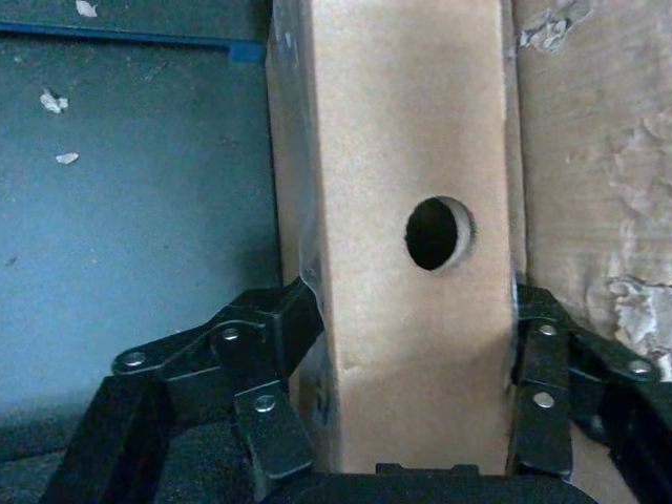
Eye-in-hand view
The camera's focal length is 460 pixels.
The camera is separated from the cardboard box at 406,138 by 4.4 inches.
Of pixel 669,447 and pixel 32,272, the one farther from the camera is pixel 32,272.
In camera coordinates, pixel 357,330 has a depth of 4.4 inches.
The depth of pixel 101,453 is 3.2 inches.
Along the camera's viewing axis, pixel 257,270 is 9.3 inches out.
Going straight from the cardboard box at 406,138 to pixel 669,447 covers 3.4 inches.
